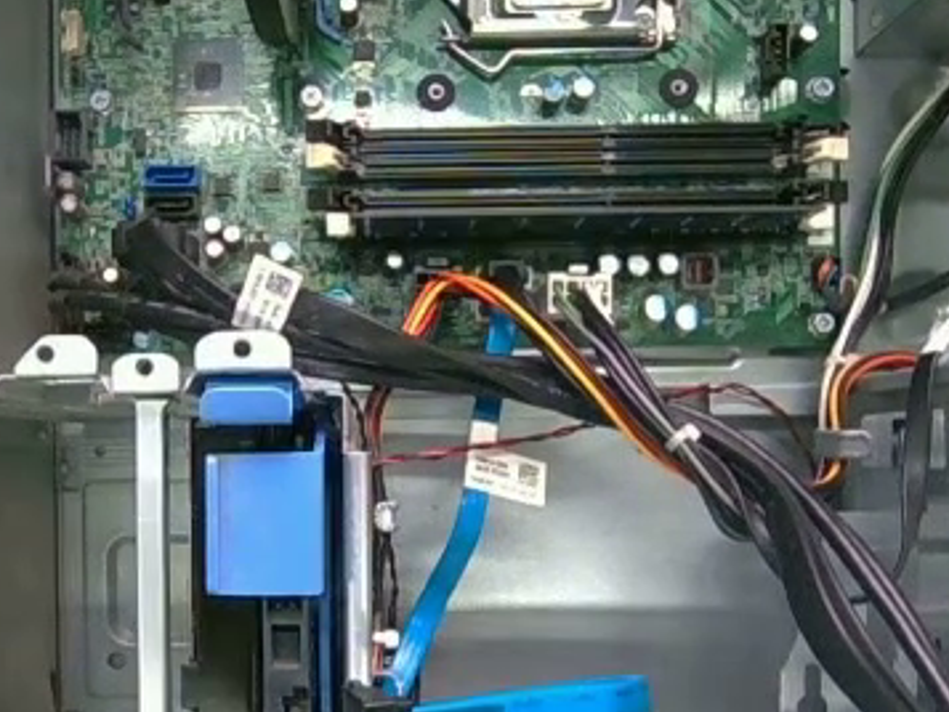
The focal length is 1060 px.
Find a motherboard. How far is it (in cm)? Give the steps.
Position in the image: (532, 57)
Endpoints: (57, 87), (841, 87)
Apparent size = 841 - 57 = 784 px
Actual size: about 24.5 cm
Depth = focal length * actual size / apparent size = 1060 * 24.5 / 784 = 33.1 cm
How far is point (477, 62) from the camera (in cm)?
32.7
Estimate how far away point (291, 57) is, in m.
0.331
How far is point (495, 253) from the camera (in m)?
0.325
